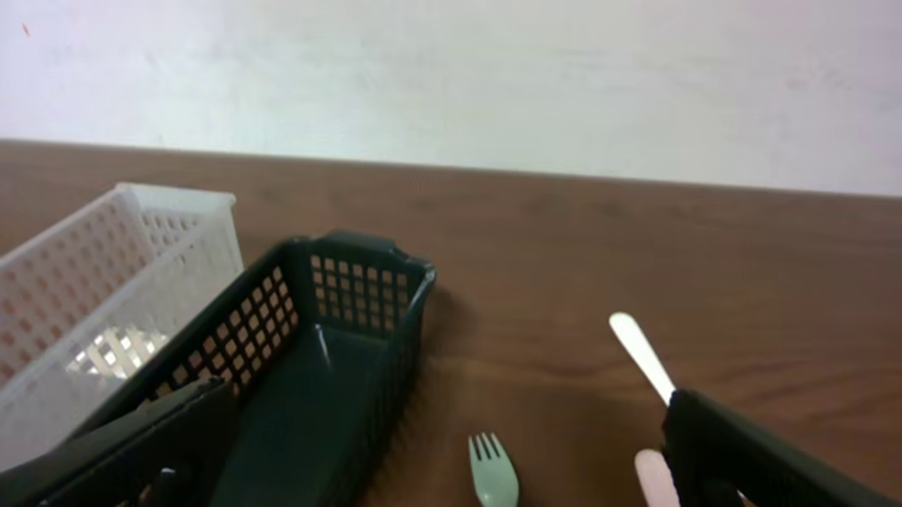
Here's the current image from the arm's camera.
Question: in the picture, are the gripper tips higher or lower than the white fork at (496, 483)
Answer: higher

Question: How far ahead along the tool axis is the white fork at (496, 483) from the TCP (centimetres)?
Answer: roughly 12.1 centimetres

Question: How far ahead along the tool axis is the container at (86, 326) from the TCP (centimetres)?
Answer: roughly 15.0 centimetres

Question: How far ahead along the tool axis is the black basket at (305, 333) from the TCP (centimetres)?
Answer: roughly 23.9 centimetres

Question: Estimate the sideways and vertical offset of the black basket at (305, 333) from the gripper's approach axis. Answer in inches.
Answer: left by 4.6 inches; down by 5.7 inches

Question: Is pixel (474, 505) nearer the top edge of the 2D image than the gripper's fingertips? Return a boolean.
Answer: false

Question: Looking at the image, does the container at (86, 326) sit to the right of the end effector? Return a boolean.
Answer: false

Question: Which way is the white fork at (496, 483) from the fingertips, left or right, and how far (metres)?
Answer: right by 0.029 metres

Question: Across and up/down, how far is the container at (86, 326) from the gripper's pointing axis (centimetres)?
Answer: left by 21.3 centimetres; down by 7.9 centimetres

